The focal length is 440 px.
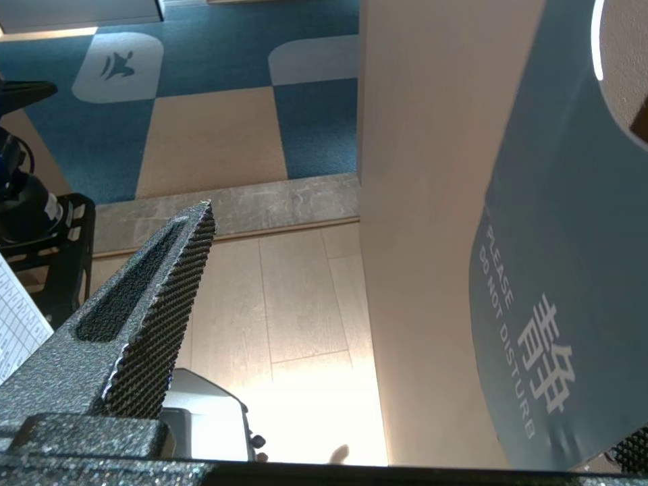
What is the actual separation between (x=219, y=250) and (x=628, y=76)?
4.248 ft

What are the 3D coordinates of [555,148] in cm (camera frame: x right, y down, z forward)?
(5.2, -2.1, 9.6)

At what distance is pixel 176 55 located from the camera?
2269mm

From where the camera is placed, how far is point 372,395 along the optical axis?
3.413 feet

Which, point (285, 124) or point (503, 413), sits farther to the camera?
point (285, 124)

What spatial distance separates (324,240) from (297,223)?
0.110 meters

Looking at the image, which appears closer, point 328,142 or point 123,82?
point 328,142

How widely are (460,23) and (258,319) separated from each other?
99.5cm

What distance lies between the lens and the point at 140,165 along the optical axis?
166.0cm

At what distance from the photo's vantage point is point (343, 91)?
6.558 ft

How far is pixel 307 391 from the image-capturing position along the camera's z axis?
105.8cm

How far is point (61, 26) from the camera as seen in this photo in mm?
2520

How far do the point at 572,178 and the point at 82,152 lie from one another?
76.94 inches

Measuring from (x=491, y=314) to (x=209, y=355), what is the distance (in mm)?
1084

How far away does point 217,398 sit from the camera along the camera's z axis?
2.604ft

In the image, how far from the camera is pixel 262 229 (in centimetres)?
139.8

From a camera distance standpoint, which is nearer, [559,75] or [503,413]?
[559,75]

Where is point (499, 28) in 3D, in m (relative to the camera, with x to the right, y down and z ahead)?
(0.099, -0.121, 0.241)

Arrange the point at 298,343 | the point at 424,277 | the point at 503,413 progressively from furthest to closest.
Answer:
the point at 298,343 → the point at 424,277 → the point at 503,413

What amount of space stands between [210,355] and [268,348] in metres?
0.148

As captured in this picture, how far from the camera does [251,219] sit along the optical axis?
1.431 meters

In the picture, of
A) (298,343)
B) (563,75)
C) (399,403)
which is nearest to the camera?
(563,75)

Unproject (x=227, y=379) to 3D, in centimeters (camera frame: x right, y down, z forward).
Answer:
(-23.9, 33.6, 108.7)
